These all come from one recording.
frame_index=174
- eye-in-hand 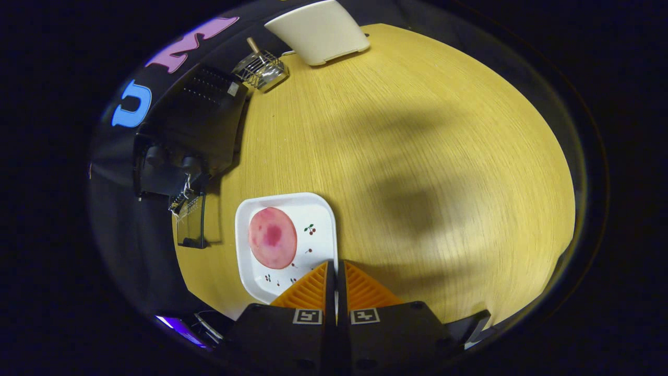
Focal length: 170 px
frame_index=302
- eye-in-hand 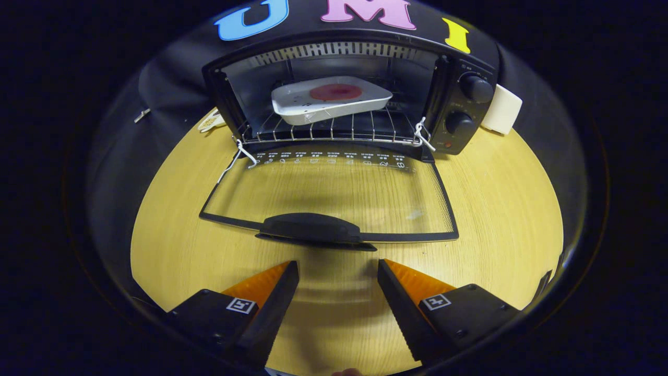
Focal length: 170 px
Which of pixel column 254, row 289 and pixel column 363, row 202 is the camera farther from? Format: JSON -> {"result": "pixel column 363, row 202"}
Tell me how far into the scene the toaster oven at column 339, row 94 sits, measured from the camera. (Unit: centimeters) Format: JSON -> {"result_cm": 20.3}
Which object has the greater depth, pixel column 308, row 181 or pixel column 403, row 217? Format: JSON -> {"result": "pixel column 308, row 181"}
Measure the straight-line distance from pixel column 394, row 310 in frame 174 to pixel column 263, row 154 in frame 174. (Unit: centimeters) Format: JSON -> {"result_cm": 26.4}
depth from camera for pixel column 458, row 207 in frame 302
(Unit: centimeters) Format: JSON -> {"result_cm": 18.5}
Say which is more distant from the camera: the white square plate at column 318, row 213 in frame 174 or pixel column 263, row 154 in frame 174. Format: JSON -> {"result": "pixel column 263, row 154 in frame 174"}
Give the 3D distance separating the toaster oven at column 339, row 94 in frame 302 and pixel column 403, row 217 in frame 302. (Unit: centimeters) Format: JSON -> {"result_cm": 20.6}
